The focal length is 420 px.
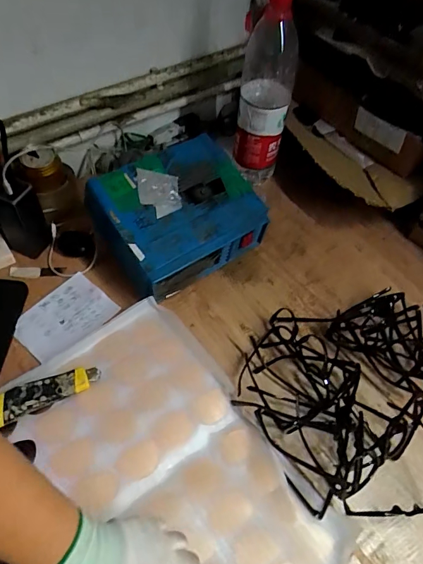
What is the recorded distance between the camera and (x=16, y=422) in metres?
0.51

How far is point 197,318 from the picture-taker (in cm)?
66.9

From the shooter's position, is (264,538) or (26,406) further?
(26,406)

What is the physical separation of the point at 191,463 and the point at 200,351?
157mm

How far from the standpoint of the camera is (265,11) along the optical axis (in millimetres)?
660

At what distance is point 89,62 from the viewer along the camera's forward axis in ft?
3.90

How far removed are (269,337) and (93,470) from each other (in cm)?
31.3

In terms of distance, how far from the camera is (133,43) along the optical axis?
1169 mm

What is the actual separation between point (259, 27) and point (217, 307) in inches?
17.43

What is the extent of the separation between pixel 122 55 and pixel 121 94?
0.50 meters

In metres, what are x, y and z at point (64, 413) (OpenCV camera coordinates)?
(-0.190, 0.171, 0.528)

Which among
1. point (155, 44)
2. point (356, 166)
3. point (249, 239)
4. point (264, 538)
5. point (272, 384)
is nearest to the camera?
point (264, 538)

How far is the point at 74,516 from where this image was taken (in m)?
0.36

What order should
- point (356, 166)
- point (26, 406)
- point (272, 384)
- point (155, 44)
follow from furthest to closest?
1. point (155, 44)
2. point (356, 166)
3. point (272, 384)
4. point (26, 406)

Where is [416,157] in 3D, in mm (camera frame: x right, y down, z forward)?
(347, -209, 732)

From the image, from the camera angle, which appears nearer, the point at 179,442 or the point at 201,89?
the point at 179,442

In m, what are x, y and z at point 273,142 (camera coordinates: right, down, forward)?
(0.113, -0.254, 0.785)

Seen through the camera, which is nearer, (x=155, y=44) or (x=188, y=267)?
(x=188, y=267)

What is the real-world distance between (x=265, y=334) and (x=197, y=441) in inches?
8.03

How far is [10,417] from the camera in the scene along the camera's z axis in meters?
0.51

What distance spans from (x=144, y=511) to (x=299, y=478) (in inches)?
7.50

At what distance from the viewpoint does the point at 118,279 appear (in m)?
0.74

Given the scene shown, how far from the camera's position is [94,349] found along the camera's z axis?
0.58m
